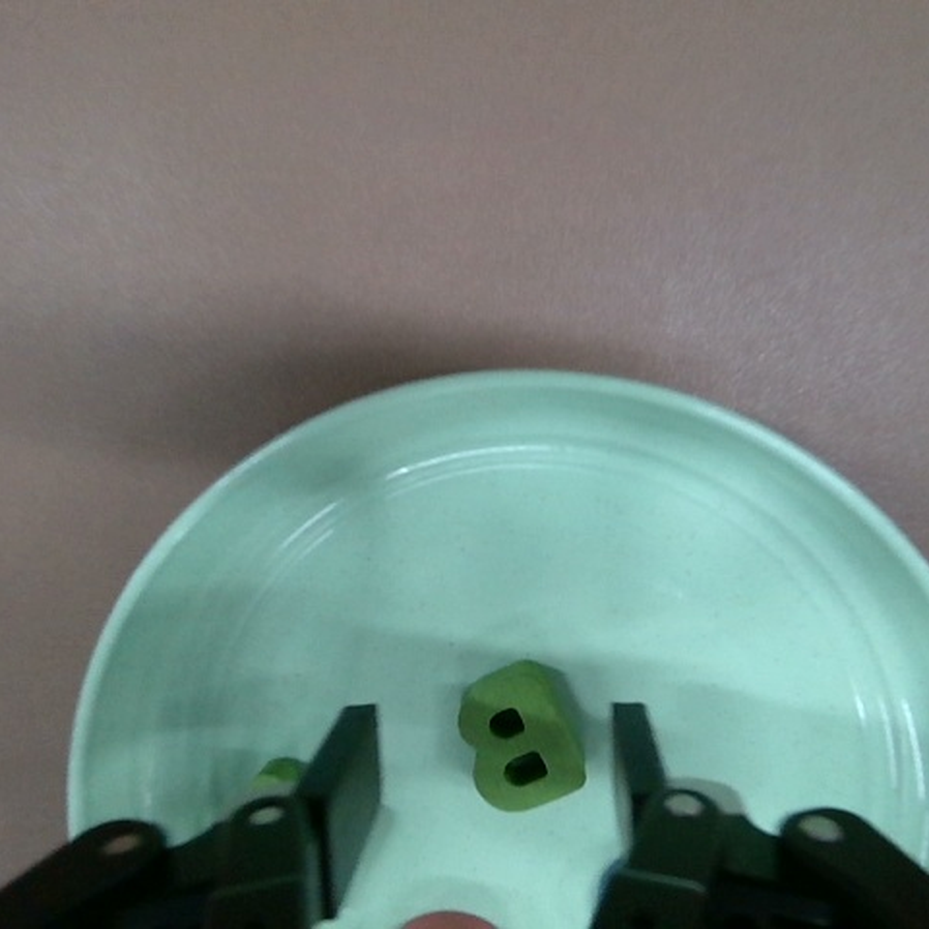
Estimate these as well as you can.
Robot, how far are your fingertips from the pale green plate @ [608, 531]? No need to be exact. Reply in plain English.
I estimate 5 cm.
